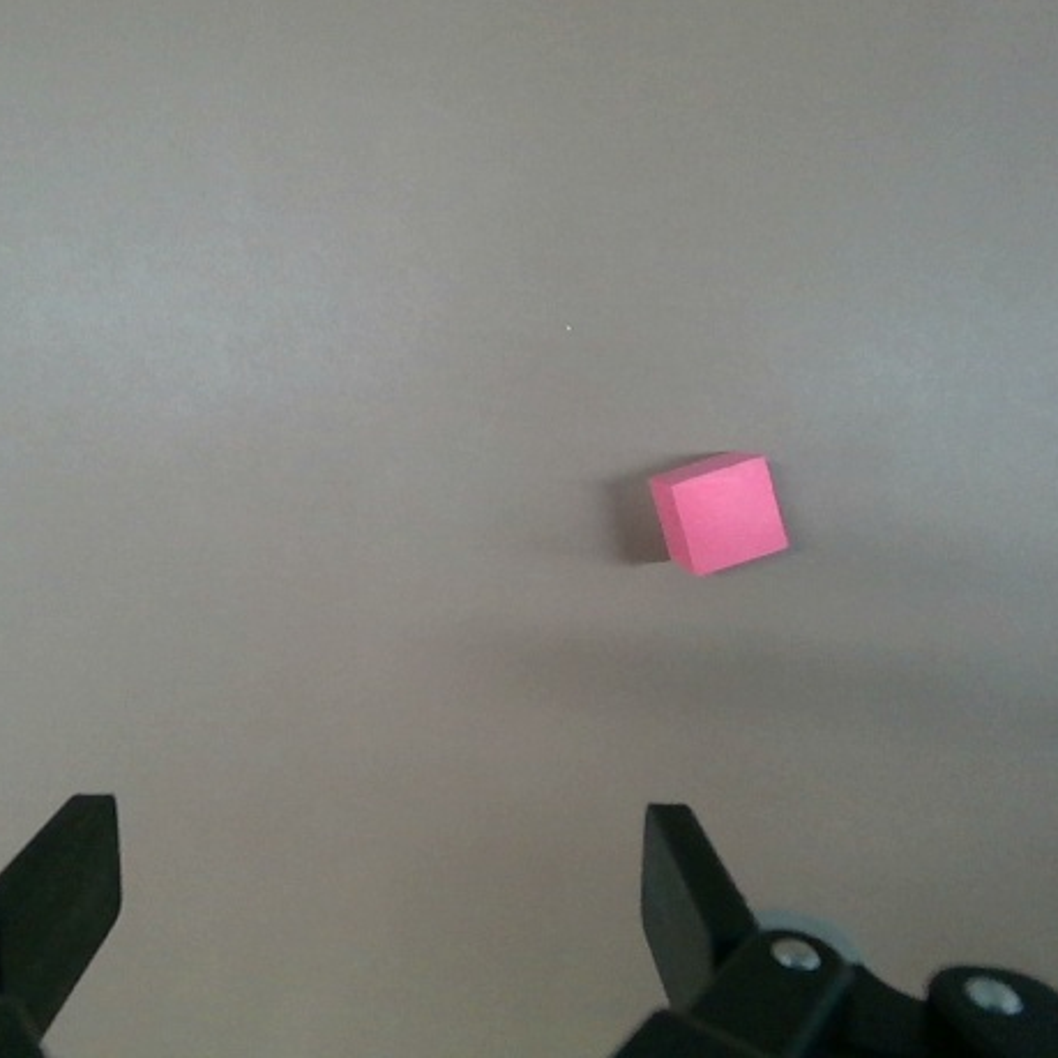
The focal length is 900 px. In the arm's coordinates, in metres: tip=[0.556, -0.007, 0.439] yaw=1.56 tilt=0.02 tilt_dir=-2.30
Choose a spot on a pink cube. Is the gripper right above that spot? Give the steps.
Pink cube: at (715, 503)
Where the gripper would land: (435, 559)
Error right in the image ≈ 0.171 m
Error up in the image ≈ 0.039 m
Image right, in the arm's axes = (cos(yaw), sin(yaw)) = (cos(1.56), sin(1.56)) = (0.011, 1.000)
Image up, in the arm's axes = (-sin(yaw), cos(yaw)) = (-1.000, 0.011)
Move = error right × image right + error up × image up = 0.171 × (0.011, 1.000) + 0.039 × (-1.000, 0.011) = (-0.037, 0.171) m
Goal = tip + move = (0.556, -0.007) + (-0.037, 0.171) = (0.519, 0.164) m
Length of the move = √((-0.037)² + 0.171²) = 0.175 m
Lined up (within 0.02 m)? 0.175 ≥ 0.02, so no
